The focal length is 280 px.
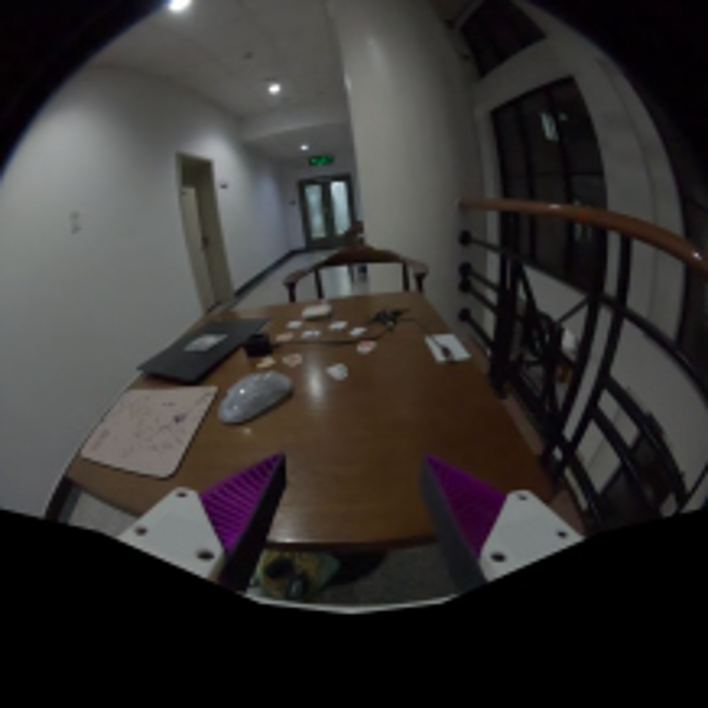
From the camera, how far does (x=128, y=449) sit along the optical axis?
0.317m

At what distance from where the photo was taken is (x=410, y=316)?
0.672 m

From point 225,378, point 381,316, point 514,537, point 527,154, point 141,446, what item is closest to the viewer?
point 514,537

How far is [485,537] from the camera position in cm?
7.2

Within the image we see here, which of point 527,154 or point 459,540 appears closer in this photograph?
point 459,540

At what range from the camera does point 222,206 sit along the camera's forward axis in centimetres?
319.8

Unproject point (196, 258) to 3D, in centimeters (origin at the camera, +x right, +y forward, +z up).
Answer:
(-194.2, 298.1, 118.9)

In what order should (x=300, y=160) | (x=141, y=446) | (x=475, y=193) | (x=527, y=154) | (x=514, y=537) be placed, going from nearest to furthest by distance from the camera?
(x=514, y=537), (x=141, y=446), (x=475, y=193), (x=527, y=154), (x=300, y=160)

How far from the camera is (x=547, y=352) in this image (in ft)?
2.763

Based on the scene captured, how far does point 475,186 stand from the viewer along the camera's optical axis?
1388 millimetres

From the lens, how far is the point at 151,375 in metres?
0.533

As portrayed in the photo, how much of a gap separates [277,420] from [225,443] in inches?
3.20

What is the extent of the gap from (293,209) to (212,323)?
648.1 cm

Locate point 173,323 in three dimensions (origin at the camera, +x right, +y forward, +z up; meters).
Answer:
(-1.767, 2.375, 0.307)

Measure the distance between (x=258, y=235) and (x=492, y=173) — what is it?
15.804 feet

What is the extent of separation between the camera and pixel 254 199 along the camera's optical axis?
4322 millimetres

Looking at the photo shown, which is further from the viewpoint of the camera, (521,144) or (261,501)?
(521,144)

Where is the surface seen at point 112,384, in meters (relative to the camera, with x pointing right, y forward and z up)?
(-1.786, 1.500, -0.224)

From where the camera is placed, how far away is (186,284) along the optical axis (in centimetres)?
258.3

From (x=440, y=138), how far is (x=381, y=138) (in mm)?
348

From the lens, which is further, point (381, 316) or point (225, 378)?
point (381, 316)

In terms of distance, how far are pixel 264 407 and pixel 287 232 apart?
6924 millimetres

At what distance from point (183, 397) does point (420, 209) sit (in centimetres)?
151.2
